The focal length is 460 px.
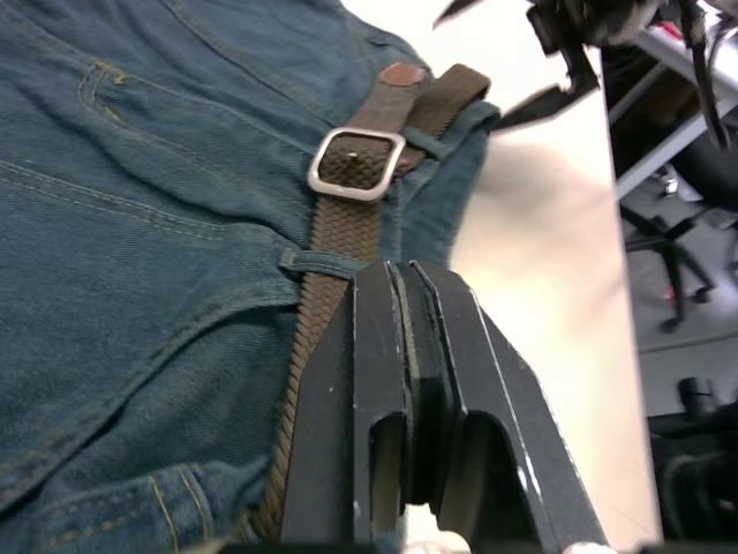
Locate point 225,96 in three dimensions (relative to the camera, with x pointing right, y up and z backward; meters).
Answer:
(-0.085, 0.106, -0.269)

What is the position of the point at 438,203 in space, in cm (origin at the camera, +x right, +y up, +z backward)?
(4.1, 4.1, -26.2)

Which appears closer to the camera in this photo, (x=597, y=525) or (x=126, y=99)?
(x=597, y=525)

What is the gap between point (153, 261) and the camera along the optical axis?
0.185 metres

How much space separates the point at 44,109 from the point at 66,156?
3.3 cm

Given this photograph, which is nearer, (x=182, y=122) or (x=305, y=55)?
(x=182, y=122)

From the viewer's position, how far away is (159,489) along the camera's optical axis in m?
0.126

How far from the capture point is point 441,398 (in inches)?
2.43

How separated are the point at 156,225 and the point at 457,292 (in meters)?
0.162

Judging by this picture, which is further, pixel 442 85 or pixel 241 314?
pixel 442 85

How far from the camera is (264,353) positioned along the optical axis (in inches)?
6.70

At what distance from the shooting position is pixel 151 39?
26.8 cm

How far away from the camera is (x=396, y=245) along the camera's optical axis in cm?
22.1

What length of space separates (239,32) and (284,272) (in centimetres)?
20.7

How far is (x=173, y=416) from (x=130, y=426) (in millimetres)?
12

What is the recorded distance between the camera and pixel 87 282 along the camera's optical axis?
6.69 inches

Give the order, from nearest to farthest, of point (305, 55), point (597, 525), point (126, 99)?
1. point (597, 525)
2. point (126, 99)
3. point (305, 55)

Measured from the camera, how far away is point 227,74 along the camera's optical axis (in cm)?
28.3

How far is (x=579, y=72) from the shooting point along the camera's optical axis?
275 millimetres

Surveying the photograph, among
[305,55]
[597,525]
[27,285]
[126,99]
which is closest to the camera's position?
[597,525]

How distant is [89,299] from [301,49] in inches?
9.65

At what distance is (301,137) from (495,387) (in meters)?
0.236

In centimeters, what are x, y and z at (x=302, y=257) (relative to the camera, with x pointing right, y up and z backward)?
(-2.8, 0.8, -19.7)
